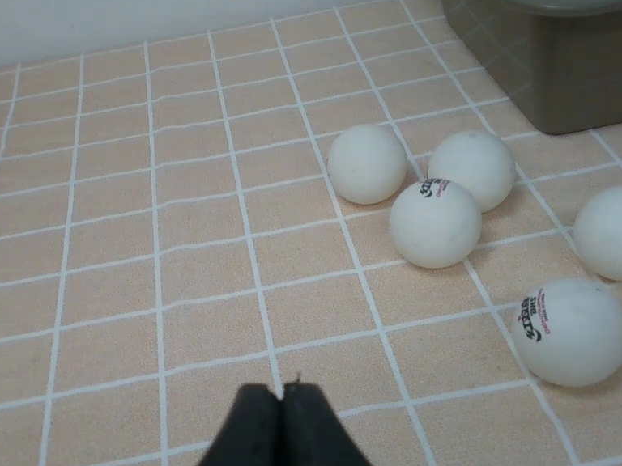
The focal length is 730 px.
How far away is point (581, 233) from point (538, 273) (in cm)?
2.7

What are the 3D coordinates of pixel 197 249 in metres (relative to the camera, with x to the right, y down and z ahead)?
(-0.056, 0.008, 0.357)

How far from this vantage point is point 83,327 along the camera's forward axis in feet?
1.058

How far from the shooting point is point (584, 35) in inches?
13.50

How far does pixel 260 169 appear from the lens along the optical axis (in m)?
0.405

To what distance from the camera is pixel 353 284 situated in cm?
32.9

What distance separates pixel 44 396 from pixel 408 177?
0.209 meters

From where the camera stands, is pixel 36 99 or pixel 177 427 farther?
pixel 36 99

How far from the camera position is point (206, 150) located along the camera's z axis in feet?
1.391

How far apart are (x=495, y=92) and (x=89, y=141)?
0.804ft

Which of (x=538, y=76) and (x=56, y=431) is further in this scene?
(x=538, y=76)

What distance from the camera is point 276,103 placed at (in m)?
0.457

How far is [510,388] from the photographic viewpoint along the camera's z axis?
279mm

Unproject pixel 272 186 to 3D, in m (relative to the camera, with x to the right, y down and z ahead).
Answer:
(-0.021, -0.025, 0.392)

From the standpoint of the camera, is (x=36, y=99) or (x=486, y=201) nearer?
(x=486, y=201)

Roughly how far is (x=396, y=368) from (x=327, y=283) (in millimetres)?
57

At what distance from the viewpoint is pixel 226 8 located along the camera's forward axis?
539mm

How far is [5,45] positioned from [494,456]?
0.449 metres

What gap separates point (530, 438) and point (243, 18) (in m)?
0.391

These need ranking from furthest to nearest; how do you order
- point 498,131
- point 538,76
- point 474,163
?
point 498,131 → point 538,76 → point 474,163

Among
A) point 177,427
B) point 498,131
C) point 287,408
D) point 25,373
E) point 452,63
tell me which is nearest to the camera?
point 287,408

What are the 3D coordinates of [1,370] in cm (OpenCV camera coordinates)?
(-13.3, 5.9, 30.6)

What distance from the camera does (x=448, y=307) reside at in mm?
313
